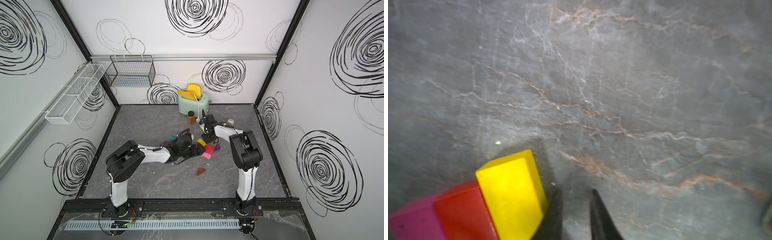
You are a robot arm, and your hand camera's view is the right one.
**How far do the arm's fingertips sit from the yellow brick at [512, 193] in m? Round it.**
0.04

